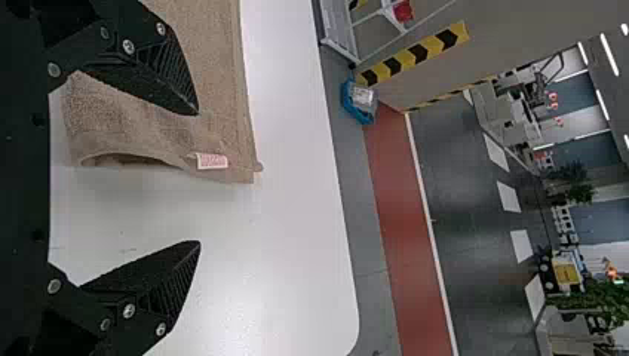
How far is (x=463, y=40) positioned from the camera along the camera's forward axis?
1.959 m

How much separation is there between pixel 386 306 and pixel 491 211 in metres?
3.855

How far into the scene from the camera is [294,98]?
0.437m

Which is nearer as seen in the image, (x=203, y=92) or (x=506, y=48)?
(x=203, y=92)

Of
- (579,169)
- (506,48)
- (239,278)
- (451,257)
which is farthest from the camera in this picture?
(579,169)

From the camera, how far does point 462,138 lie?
4752mm

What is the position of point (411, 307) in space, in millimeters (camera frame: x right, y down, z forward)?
(637, 906, 2214)

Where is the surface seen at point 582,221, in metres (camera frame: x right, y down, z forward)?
(10.269, 1.763, 12.458)

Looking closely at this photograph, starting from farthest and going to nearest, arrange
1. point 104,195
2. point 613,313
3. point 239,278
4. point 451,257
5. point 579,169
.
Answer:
point 579,169 > point 613,313 > point 451,257 > point 239,278 > point 104,195

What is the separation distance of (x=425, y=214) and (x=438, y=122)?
159.0cm

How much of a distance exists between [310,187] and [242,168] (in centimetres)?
10.5

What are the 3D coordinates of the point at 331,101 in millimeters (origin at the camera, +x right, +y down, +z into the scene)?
(78, -484, 2077)

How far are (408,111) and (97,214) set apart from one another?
3.203m

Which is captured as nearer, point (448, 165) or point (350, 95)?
point (350, 95)

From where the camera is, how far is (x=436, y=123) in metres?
3.872

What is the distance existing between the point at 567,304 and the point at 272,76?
338.16 inches

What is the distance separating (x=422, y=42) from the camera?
2.065m

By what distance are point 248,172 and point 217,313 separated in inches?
5.52

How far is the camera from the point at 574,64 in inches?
429.01

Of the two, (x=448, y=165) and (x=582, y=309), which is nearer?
(x=448, y=165)

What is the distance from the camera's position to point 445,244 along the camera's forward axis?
3.054 m

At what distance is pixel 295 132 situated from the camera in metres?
0.420

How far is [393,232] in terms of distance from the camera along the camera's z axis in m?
2.305
